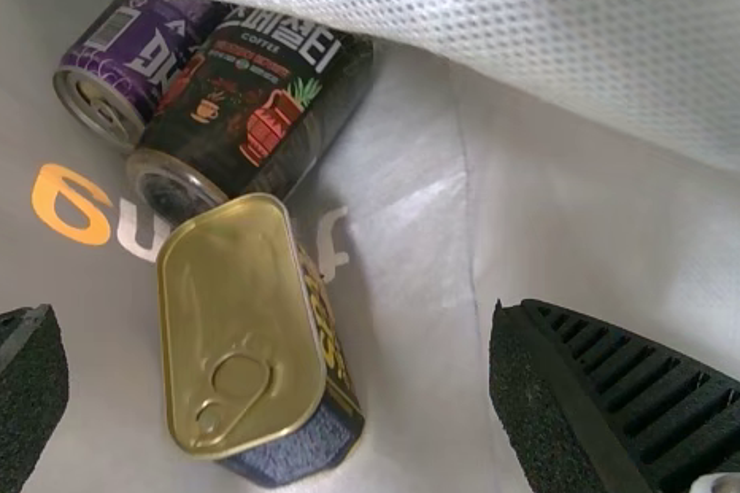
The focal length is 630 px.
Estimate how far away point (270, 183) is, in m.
0.26
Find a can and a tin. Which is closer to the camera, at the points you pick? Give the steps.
Can: pixel (140, 42), depth ≈ 27.2 cm
Tin: pixel (231, 328), depth ≈ 21.7 cm
Compare the depths: 21.7 < 27.2
Closer to the camera: tin
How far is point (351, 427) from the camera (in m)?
0.24
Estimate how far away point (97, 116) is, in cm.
28.3
